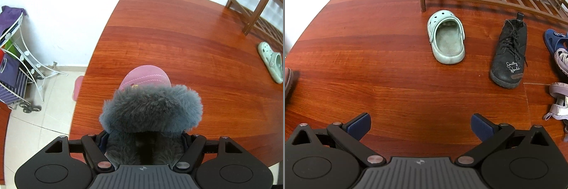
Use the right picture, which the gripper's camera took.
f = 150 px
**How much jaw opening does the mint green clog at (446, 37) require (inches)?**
3.2

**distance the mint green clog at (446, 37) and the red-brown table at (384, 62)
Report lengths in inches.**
6.3

